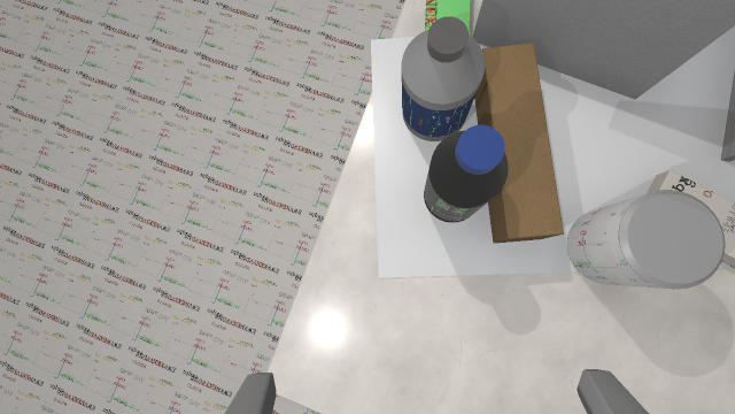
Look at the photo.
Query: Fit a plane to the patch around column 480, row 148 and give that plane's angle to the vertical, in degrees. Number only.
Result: 90
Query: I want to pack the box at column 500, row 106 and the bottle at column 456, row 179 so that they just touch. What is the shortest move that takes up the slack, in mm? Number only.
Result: 6
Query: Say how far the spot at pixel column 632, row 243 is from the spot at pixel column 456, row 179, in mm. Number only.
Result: 141
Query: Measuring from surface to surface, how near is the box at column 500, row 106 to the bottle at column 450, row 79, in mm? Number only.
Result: 9
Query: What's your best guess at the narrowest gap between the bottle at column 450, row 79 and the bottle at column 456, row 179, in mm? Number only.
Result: 30
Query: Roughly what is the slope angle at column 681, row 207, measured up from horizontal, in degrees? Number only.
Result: 0
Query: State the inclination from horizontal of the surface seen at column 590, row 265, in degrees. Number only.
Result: 90
